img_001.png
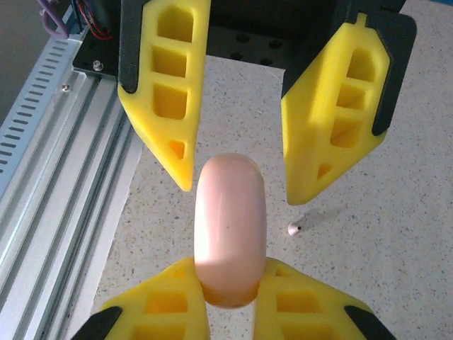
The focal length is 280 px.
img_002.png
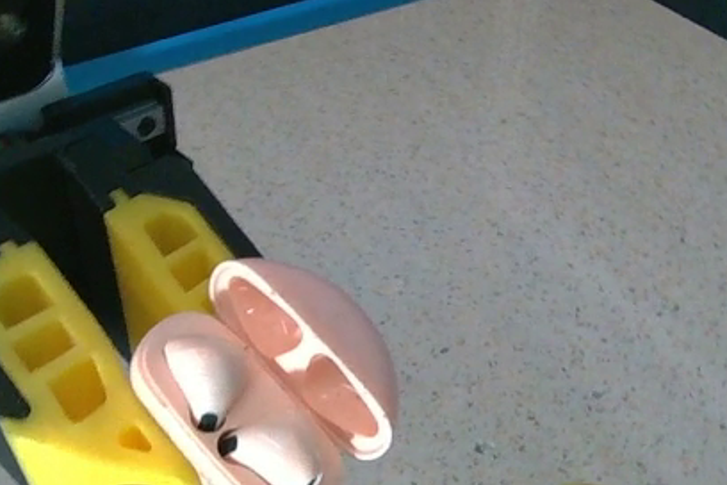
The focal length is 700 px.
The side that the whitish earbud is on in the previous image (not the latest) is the right.
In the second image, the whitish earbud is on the left.
